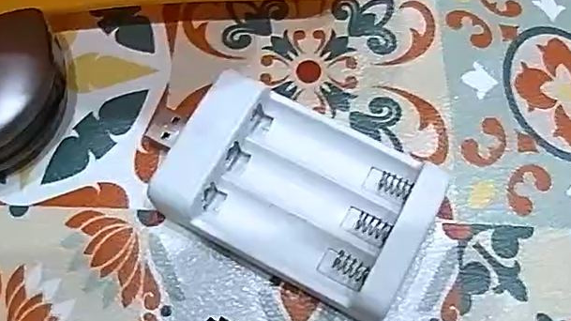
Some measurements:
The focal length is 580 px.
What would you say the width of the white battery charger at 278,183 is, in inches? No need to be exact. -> 2
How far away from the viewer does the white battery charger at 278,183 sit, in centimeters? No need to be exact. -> 17
